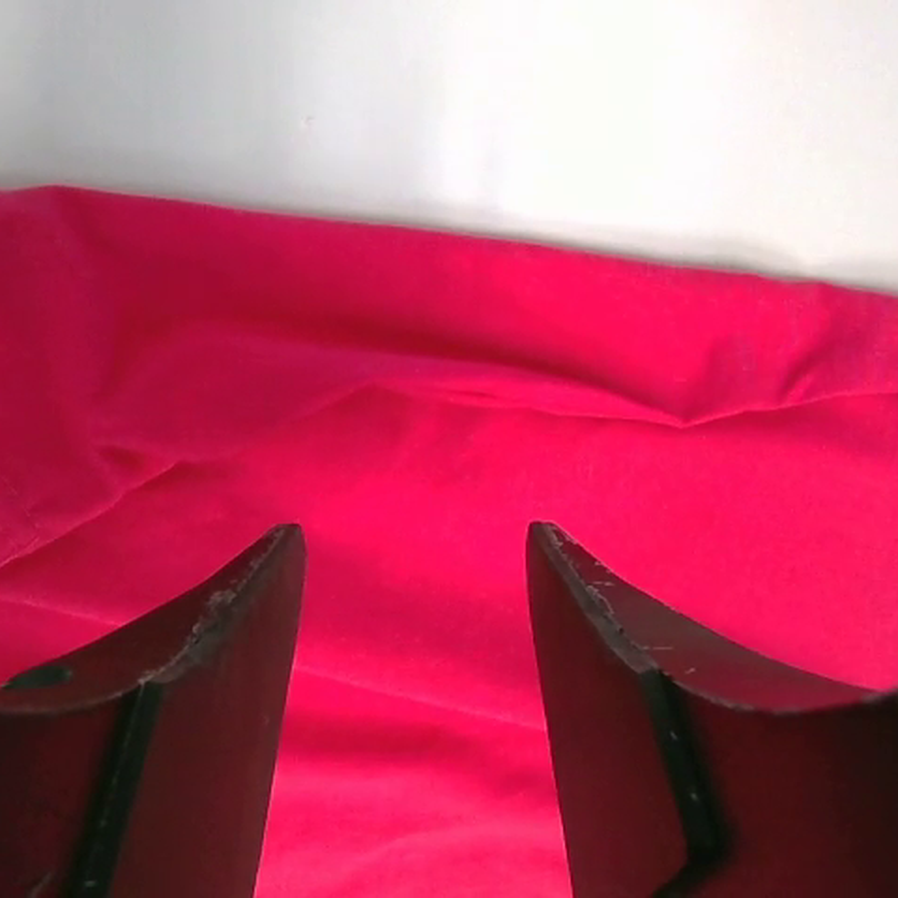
- end effector lateral offset to the pink cloth located at (79, 391): left by 7.4 centimeters
- fingertip approach offset of the pink cloth located at (79, 391): 3.4 centimeters
